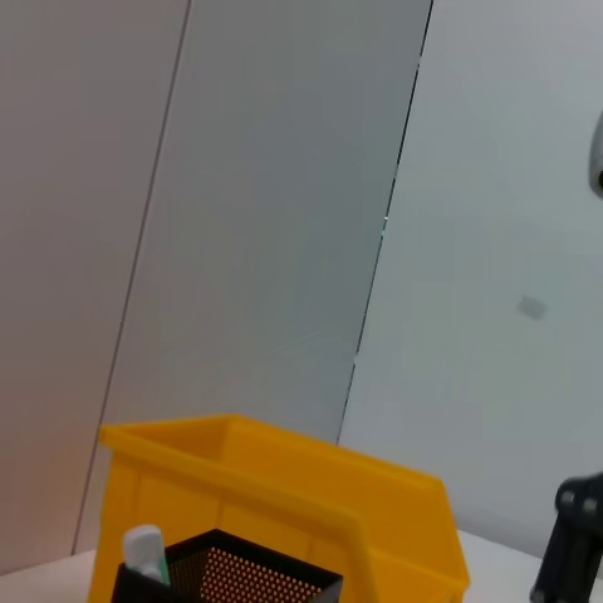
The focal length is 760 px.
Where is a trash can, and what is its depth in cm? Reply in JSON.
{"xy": [277, 510], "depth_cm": 43.0}
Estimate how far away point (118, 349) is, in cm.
57.4
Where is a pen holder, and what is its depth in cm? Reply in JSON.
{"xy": [233, 572], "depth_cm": 36.7}
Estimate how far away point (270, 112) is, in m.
0.68
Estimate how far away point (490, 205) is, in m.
0.89
